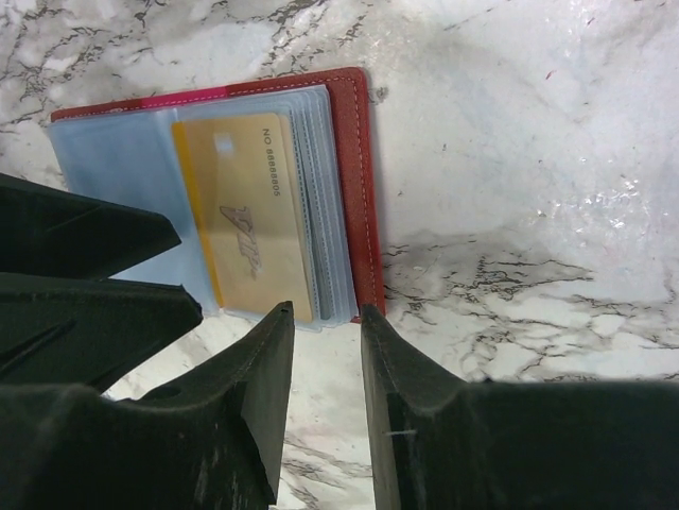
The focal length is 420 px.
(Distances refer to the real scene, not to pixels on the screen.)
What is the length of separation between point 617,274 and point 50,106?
263 mm

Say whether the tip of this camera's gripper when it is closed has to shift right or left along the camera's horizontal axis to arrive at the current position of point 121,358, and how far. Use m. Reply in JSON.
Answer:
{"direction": "left", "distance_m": 0.062}

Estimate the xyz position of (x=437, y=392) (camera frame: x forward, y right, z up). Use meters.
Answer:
(0.072, 0.016, -0.023)

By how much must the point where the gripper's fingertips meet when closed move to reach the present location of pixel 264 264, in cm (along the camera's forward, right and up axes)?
(2.7, -2.7, 1.7)

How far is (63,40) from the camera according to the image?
0.609 feet

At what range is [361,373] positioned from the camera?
20.6 cm

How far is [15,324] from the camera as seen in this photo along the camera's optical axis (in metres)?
0.11

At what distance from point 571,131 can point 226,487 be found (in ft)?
0.45

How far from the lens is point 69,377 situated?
4.74 inches

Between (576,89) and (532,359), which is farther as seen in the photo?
(532,359)

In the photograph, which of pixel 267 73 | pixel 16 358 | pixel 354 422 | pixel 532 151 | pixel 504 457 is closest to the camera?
pixel 504 457

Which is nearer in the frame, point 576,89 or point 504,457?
point 504,457

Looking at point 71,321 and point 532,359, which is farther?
point 532,359

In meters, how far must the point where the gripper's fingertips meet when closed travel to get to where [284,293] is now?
0.04

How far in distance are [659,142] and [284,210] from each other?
12.5 centimetres

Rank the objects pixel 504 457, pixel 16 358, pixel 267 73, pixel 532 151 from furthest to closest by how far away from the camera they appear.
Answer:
pixel 267 73 > pixel 532 151 > pixel 16 358 > pixel 504 457

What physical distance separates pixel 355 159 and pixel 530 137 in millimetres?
61

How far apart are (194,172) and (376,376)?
125 millimetres

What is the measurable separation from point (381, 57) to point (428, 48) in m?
0.02

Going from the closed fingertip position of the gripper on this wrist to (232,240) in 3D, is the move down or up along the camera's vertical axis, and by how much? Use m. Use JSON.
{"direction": "up", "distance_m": 0.027}

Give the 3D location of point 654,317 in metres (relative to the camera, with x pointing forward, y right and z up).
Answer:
(0.147, 0.111, -0.021)

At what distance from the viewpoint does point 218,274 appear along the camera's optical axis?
0.636 ft

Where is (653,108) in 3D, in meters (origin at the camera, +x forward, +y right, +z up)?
(0.123, 0.093, 0.045)

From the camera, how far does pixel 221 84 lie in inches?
6.60

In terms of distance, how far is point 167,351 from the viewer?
0.25m

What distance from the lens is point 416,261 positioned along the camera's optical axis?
0.560 ft

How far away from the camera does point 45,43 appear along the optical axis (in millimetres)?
190
